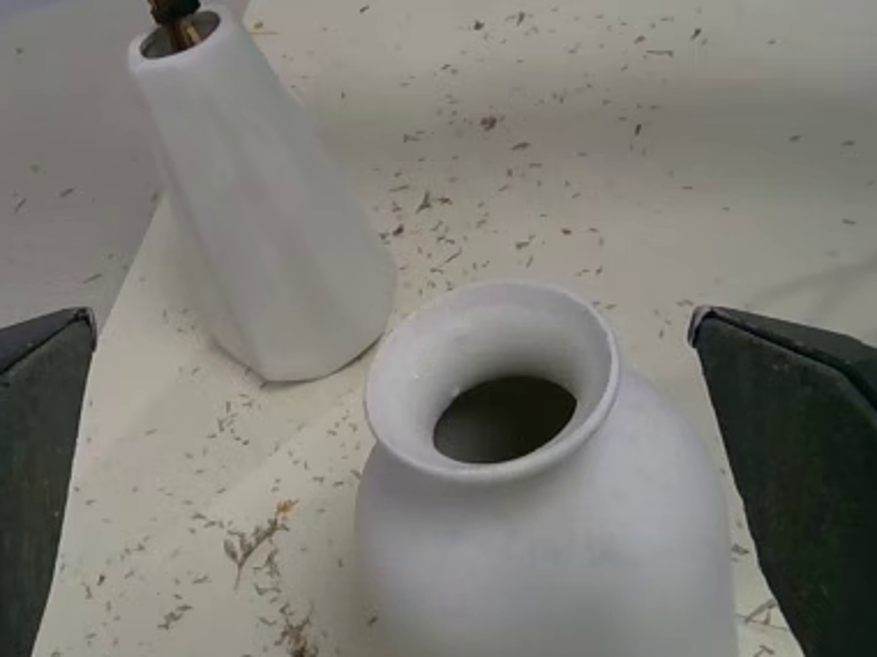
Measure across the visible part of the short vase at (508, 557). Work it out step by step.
True span ≈ 7.2 cm
Edge pixels: (361, 567), (727, 543)
Apparent span = √((727 − 361)² + (567 − 543)²) = 367 px
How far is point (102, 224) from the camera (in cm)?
50.4
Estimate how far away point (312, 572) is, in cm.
29.9
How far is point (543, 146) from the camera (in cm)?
41.8
